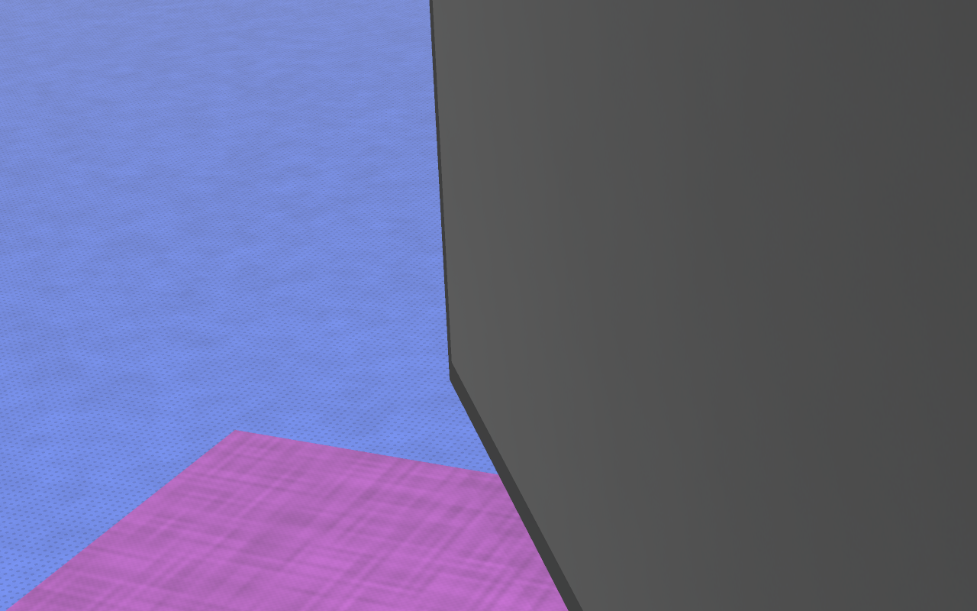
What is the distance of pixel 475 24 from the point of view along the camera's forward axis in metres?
0.559

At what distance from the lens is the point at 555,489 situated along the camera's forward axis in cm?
52.9

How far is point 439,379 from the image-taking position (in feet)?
8.290

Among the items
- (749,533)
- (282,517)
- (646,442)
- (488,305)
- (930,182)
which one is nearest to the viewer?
(930,182)

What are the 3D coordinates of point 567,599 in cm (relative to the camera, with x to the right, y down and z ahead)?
(2.3, 8.5, 53.3)

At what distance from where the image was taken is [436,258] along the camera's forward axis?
296.9 centimetres

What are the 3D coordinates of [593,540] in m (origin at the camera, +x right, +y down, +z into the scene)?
(0.028, 0.062, 0.490)

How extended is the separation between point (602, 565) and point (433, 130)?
3.184 metres

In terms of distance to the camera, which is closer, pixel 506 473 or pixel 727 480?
pixel 727 480

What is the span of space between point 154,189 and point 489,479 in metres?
2.681

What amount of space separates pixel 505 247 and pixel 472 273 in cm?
6.0

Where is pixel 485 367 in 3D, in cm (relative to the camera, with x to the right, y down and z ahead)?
(-0.1, 2.1, 61.2)

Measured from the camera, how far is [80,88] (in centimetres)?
405.5

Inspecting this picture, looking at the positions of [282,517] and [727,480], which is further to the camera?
[282,517]

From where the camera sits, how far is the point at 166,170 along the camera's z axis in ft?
11.374

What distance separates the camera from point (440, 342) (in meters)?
2.648

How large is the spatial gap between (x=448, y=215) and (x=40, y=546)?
160.6 centimetres

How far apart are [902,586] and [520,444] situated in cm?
28.6

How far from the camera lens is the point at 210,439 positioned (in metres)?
2.382

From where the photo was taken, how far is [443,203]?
652mm

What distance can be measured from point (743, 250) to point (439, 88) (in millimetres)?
303

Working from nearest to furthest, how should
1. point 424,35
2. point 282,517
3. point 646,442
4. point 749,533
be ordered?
point 749,533, point 646,442, point 282,517, point 424,35
